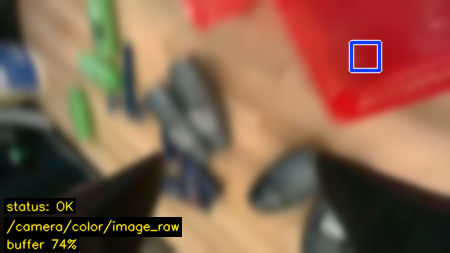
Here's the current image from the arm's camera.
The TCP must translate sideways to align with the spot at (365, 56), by 9 centimeters right.
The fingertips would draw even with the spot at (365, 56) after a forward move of 8 centimeters.
